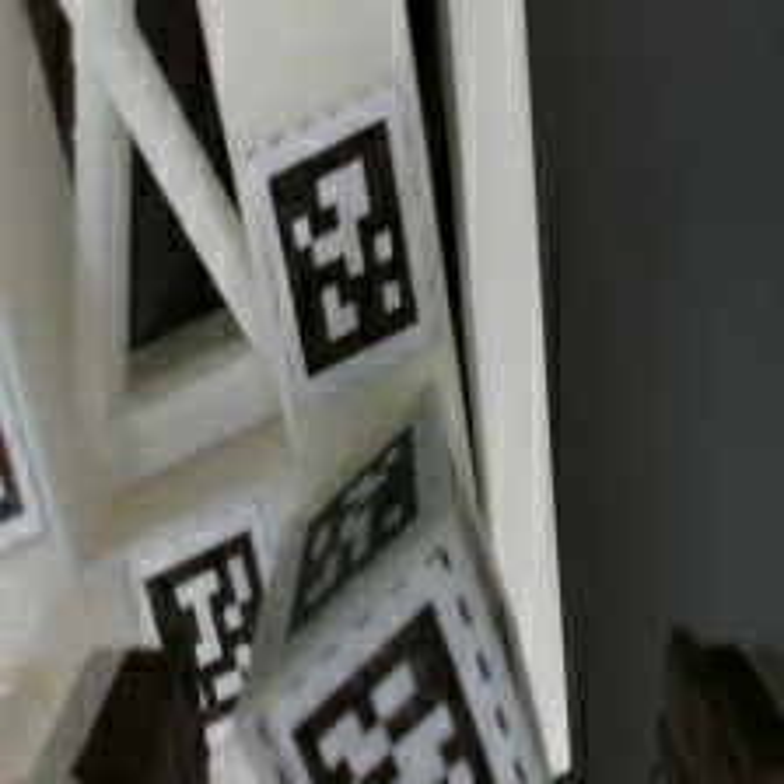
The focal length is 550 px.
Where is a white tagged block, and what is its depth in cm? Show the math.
Location: (341, 239)
Edges: (272, 256), (417, 233)
Size in pixels = sqrt((417 - 272)**2 + (256 - 233)**2) = 147 px
Real size ~ 2.6 cm
Depth = focal length * real size / size in pixels = 550 * 2.6 / 147 = 9.7 cm
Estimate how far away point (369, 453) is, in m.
0.102
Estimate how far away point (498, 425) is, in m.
0.174
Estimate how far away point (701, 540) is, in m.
0.222
